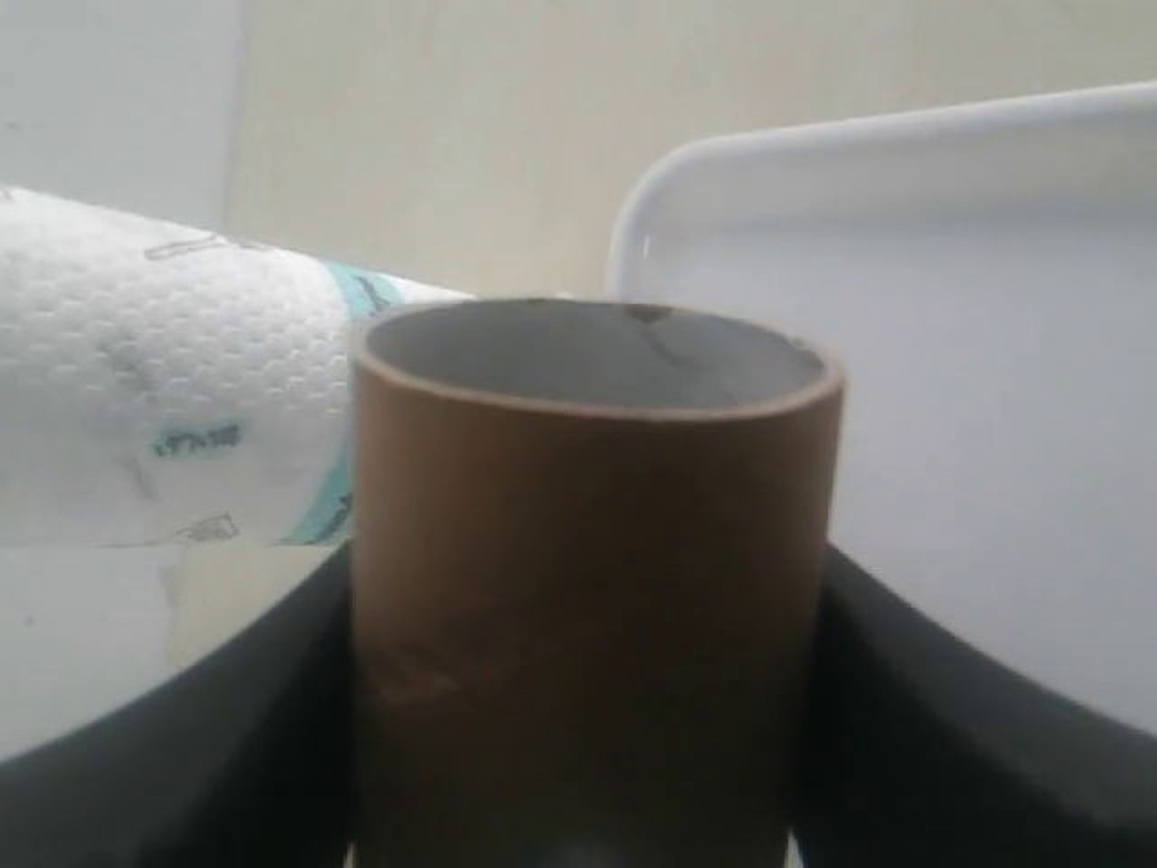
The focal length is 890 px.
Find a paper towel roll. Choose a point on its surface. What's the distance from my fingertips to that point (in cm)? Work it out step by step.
Where the fingertips would meet: at (587, 630), depth ≈ 12.0 cm
Paper towel roll: at (174, 369), depth ≈ 19.1 cm
Forward = object depth − fingertip depth = 19.1 − 12.0 = 7.1 cm
Right of the fingertips ≈ -8.7 cm
Down from the fingertips ≈ -3.7 cm
Total distance = √(forward² + right² + down²) = √(7.1² + (-8.7)² + (-3.7)²) = 11.8 cm
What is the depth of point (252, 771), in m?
0.072
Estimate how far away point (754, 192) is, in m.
0.235
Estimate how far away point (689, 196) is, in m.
0.249
